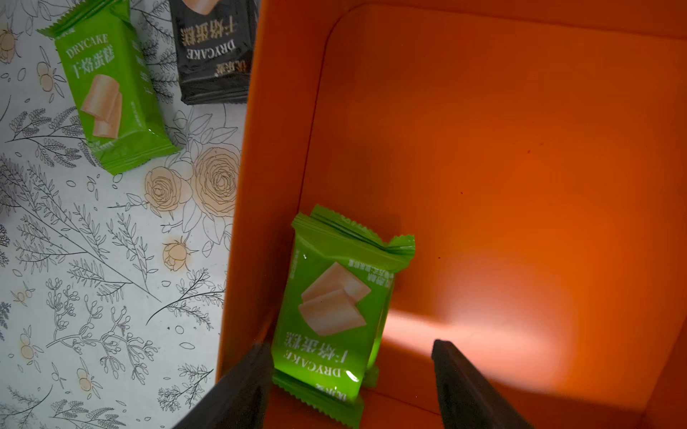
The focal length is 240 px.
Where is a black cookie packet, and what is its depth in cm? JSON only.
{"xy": [215, 25], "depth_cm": 11.8}
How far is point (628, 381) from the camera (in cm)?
11.5
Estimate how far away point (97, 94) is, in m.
0.135
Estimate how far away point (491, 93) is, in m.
0.111
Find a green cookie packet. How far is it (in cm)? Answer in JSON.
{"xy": [344, 265], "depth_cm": 10.1}
